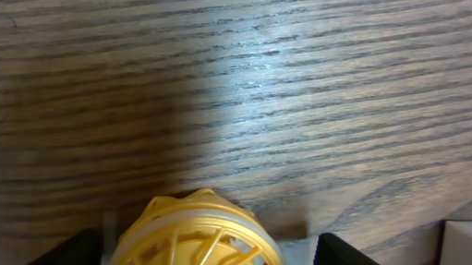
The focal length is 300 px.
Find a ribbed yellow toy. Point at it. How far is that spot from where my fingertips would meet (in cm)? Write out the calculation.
Where the fingertips would meet: pixel (207, 242), depth ≈ 9.5 cm
Ribbed yellow toy: pixel (197, 255), depth ≈ 7.6 cm
Ahead = object depth − fingertip depth = 7.6 − 9.5 = -1.9 cm
Right of the fingertips ≈ -0.2 cm
Down from the fingertips ≈ -0.4 cm
Straight-line distance = √(ahead² + right² + down²) = √((-1.9)² + (-0.2)² + (-0.4)²) = 2.0 cm
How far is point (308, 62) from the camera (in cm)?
9.7
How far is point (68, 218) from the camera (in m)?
0.10
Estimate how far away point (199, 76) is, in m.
0.09
